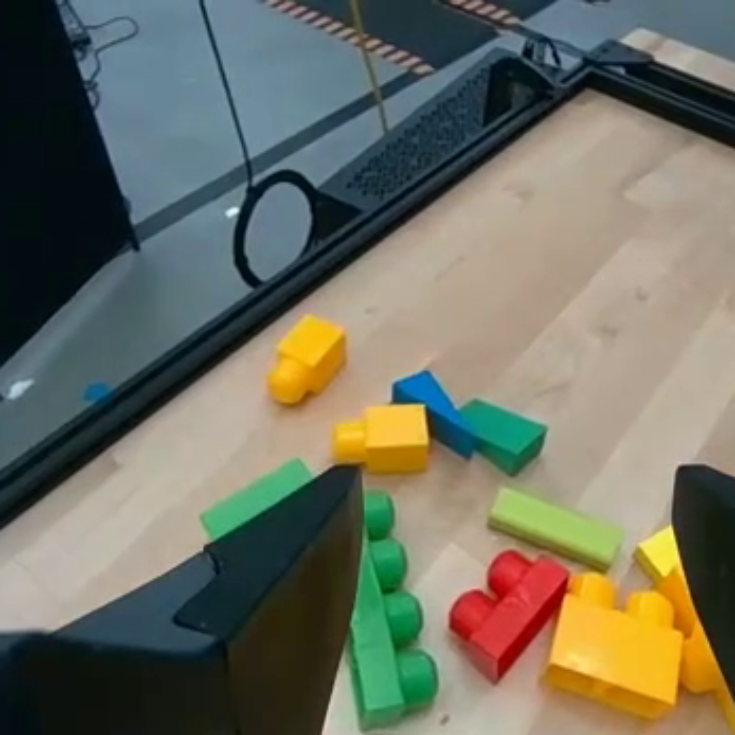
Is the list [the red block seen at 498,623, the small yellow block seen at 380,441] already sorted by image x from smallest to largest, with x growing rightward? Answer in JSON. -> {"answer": "no"}
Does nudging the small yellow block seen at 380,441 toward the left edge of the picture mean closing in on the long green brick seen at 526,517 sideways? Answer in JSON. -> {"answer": "no"}
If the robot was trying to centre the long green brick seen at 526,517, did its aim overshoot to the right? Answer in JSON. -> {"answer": "no"}
